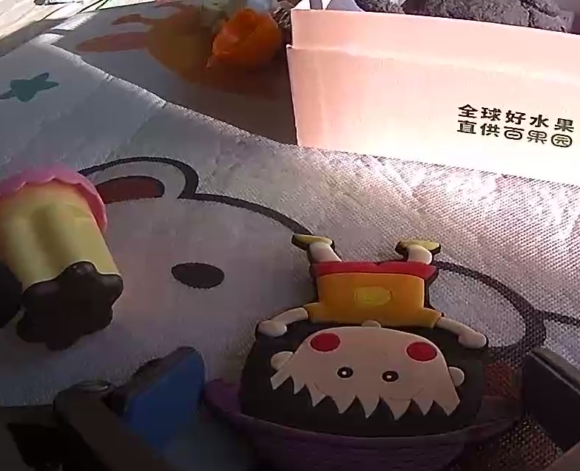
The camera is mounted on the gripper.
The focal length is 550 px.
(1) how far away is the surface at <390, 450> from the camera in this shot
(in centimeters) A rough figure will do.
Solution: 12 centimeters
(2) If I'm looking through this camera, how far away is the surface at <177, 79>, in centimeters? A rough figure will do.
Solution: 35 centimeters
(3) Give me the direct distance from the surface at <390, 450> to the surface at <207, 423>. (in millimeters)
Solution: 51 millimeters
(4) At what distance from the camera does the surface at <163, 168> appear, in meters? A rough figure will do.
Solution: 0.27 meters
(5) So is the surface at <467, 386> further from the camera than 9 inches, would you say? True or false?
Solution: False
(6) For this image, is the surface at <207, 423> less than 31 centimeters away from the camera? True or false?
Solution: True
